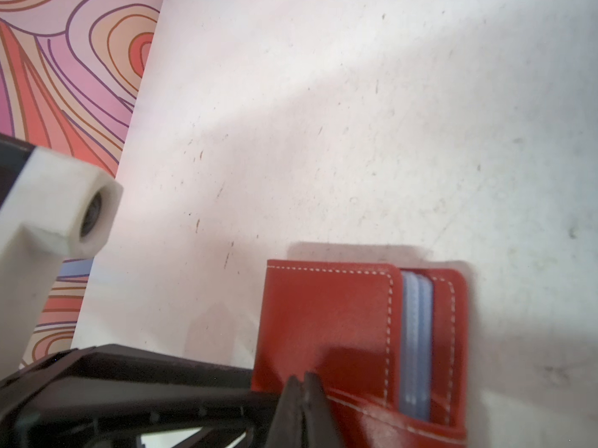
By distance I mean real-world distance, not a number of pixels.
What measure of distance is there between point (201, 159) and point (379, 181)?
0.585ft

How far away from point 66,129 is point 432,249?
583 millimetres

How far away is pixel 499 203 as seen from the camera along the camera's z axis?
0.089 meters

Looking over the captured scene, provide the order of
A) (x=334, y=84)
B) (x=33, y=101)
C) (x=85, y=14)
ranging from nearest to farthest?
(x=334, y=84)
(x=33, y=101)
(x=85, y=14)

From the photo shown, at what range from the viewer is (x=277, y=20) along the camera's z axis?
21.2 cm

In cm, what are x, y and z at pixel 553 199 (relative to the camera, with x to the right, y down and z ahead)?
(7.2, -0.7, 8.0)

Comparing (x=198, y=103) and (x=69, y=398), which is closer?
(x=69, y=398)

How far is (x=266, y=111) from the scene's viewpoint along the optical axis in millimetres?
193

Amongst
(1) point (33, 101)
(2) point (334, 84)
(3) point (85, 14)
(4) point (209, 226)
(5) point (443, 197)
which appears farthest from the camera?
(3) point (85, 14)

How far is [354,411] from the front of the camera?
3.47 inches

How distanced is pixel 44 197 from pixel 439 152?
136mm

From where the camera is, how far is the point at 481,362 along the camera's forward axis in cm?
8.3

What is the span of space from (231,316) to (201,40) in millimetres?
297

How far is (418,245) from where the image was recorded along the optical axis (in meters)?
0.103

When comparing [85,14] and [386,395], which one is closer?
[386,395]

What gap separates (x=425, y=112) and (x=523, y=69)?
0.101 feet

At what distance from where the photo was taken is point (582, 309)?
71mm

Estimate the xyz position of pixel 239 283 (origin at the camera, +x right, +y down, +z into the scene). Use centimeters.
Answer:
(-3.6, 3.4, 17.3)

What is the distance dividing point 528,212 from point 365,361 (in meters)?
0.064

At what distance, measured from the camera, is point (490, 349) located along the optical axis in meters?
0.082

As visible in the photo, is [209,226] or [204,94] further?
[204,94]

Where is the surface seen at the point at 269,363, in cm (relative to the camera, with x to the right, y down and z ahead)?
(-1.2, 5.4, 11.8)

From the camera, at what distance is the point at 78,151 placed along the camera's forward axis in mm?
478
